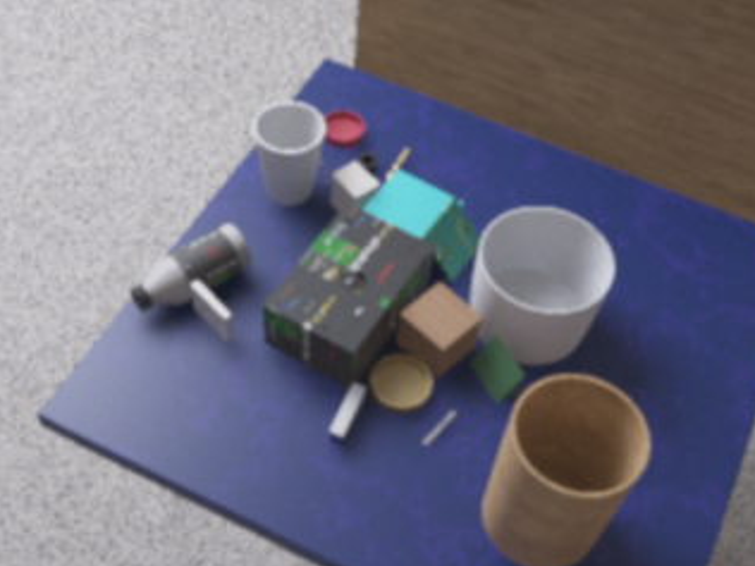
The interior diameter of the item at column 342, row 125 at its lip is 5 cm.
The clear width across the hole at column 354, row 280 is 3 cm.
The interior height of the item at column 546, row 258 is 11 cm.
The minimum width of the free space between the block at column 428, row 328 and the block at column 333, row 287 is 1 cm.
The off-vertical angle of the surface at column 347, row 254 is 90 degrees.
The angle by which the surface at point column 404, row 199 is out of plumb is 90 degrees.
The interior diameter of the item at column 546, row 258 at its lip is 15 cm.
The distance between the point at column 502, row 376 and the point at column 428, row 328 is 10 cm.
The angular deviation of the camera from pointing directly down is 38 degrees.
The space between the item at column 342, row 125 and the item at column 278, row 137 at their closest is 6 cm.
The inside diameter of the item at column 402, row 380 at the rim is 6 cm.
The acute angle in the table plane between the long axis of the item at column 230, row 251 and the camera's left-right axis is 39 degrees.
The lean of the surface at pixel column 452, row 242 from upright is 41 degrees.
